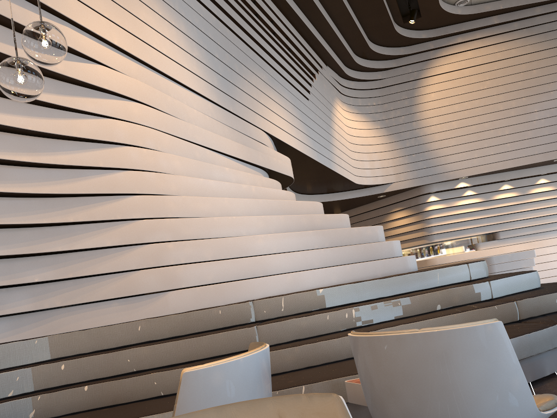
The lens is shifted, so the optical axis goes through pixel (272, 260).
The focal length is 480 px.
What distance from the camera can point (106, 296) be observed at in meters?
3.33

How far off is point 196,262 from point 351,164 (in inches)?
274

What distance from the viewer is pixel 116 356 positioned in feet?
10.7

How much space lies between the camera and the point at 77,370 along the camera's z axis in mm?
3186

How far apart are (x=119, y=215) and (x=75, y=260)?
0.43 meters

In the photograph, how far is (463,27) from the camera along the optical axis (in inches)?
404

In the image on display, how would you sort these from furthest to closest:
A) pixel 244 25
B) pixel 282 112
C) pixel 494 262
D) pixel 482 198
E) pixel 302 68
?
1. pixel 482 198
2. pixel 494 262
3. pixel 302 68
4. pixel 282 112
5. pixel 244 25

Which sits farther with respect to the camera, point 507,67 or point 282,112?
point 507,67

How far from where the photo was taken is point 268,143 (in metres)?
5.95

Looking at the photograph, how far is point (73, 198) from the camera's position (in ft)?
10.6

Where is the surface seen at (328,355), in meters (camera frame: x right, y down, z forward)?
(0.39, 0.67, 3.41)

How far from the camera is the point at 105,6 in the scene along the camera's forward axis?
11.2ft

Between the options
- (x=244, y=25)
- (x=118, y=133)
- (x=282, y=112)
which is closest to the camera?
(x=118, y=133)

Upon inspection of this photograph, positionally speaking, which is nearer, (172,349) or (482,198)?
(172,349)

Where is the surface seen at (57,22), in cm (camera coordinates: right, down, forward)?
(-135, -150, 302)

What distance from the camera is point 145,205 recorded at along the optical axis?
3493mm

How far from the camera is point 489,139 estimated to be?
407 inches

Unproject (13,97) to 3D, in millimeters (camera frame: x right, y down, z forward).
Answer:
(-1005, -635, 1860)

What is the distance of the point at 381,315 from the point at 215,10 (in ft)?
12.1

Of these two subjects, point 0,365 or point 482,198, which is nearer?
point 0,365

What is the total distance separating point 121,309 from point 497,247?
10.9 meters

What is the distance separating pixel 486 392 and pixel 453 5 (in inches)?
416

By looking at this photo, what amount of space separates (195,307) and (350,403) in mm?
1324
